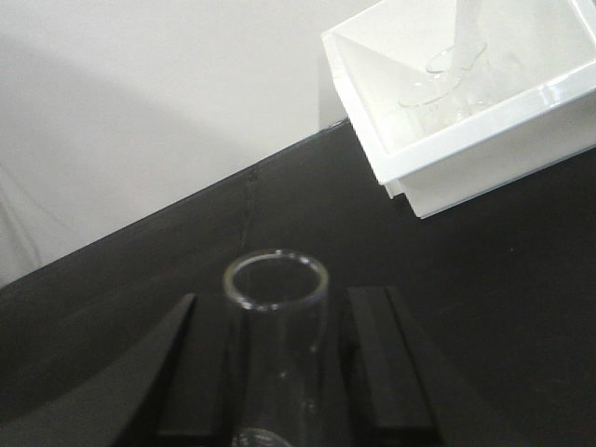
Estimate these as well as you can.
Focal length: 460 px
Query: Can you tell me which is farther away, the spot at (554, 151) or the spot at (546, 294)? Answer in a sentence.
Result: Measured from the camera, the farther of the spot at (554, 151) and the spot at (546, 294) is the spot at (554, 151).
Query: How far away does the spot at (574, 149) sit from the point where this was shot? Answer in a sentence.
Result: From the viewpoint of this photo, the spot at (574, 149) is 313 mm away.
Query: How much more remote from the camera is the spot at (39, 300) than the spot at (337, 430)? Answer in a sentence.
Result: The spot at (39, 300) sits deeper in the scene than the spot at (337, 430), by 361 mm.
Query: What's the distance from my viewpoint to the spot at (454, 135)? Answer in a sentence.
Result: Seen from the camera, the spot at (454, 135) lies at a depth of 290 mm.
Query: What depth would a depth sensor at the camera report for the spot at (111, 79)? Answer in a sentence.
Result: The distance from the camera to the spot at (111, 79) is 558 mm.
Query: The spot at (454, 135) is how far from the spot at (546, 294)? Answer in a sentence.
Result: The distance separating the spot at (546, 294) and the spot at (454, 135) is roughly 106 mm.
